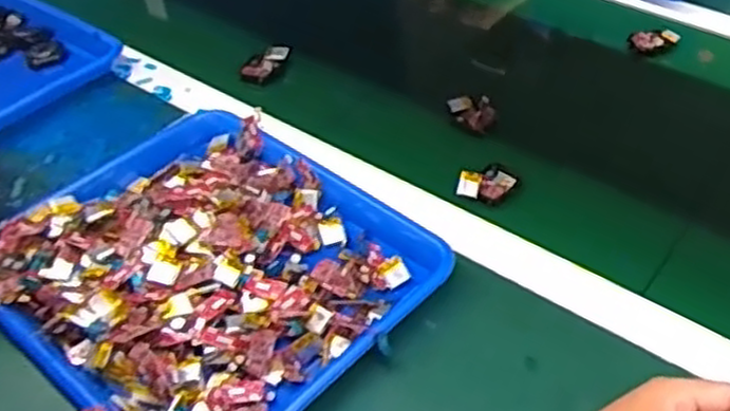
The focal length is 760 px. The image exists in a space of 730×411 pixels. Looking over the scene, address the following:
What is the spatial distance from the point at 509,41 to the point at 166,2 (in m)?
0.679

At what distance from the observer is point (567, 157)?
1258 millimetres

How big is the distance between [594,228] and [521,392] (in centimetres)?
15.9

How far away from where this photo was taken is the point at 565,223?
631mm

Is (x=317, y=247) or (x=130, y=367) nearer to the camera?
(x=130, y=367)

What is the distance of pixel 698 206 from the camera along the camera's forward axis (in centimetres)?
124.9

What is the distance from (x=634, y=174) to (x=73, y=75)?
0.847m

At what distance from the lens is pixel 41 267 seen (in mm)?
649

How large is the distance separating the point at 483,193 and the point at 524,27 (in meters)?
0.852

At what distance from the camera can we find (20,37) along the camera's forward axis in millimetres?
964

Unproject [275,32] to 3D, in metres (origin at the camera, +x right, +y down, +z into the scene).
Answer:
(-0.182, -0.386, 1.771)

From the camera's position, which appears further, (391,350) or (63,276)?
(63,276)

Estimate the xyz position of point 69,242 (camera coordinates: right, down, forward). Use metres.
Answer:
(-0.214, 0.025, 0.664)

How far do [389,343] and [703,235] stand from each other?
26.1 centimetres

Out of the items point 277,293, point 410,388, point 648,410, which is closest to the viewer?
point 648,410

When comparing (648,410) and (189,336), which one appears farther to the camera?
(189,336)

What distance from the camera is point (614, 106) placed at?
48.14 inches

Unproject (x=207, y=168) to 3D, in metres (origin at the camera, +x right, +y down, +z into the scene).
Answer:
(-0.126, -0.034, 0.713)

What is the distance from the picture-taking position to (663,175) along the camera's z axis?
1.252 m

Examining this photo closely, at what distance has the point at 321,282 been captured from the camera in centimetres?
61.5

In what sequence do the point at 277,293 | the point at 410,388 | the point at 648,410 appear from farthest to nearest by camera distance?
the point at 277,293
the point at 410,388
the point at 648,410

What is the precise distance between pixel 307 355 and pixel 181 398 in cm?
8.4

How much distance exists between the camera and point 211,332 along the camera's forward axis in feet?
1.947
